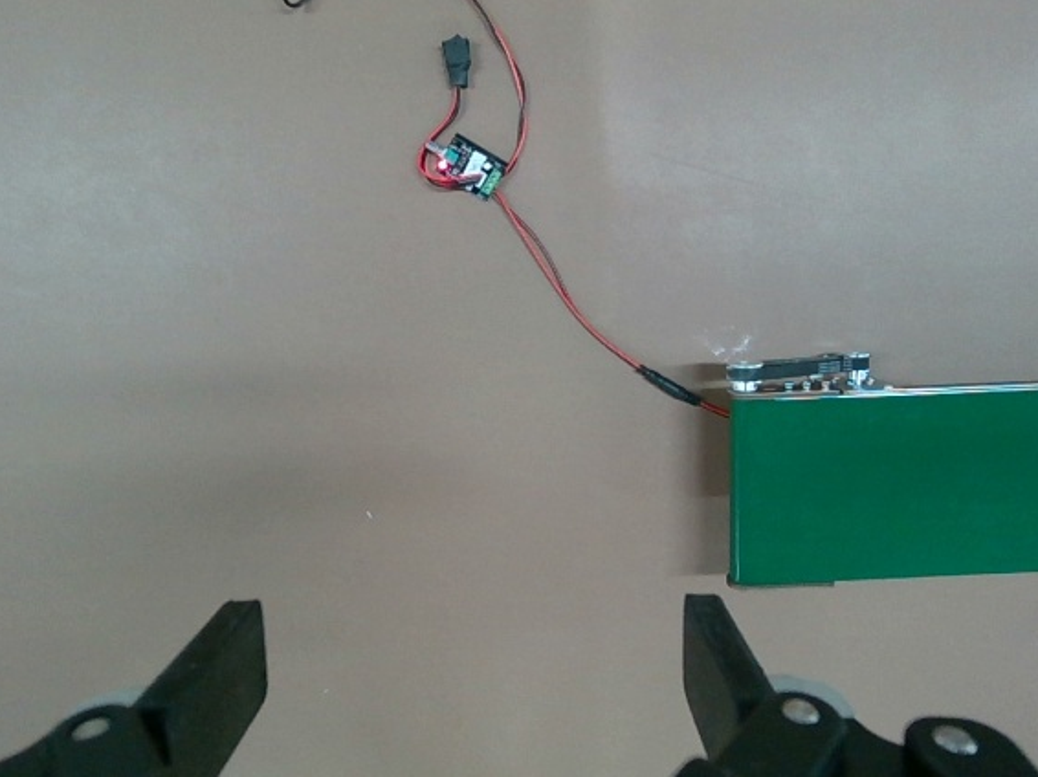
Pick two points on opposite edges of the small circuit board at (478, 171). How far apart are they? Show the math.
Actual size ≈ 5.3 cm
Edge pixels: (442, 149), (498, 183)
Size in pixels = √((498 - 442)² + (183 - 149)²) = 66 px
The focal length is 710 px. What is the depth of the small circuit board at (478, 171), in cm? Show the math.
Distance = focal length × actual size / size in pixels = 710 × 5.3 / 66 = 57.0 cm
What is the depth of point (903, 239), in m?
0.59
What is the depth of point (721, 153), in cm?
58.5
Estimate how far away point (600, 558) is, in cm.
62.8
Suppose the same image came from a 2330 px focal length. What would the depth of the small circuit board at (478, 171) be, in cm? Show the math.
Distance = focal length × actual size / size in pixels = 2330 × 5.3 / 66 = 187.1 cm
